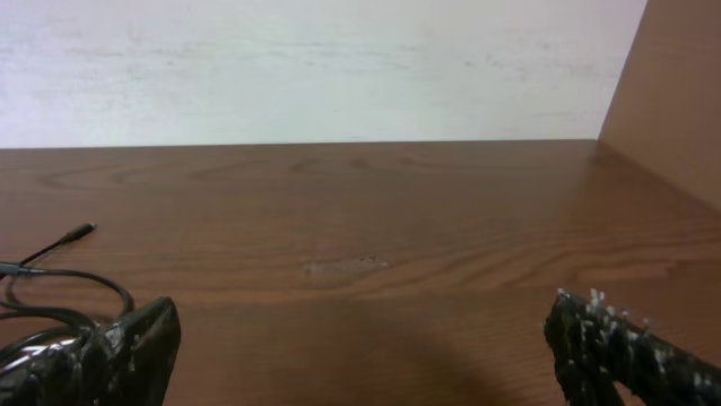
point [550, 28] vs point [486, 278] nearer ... Point [486, 278].
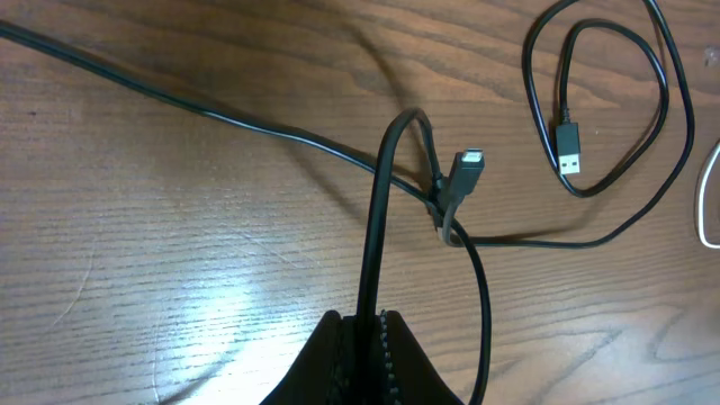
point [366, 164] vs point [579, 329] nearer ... Point [366, 164].
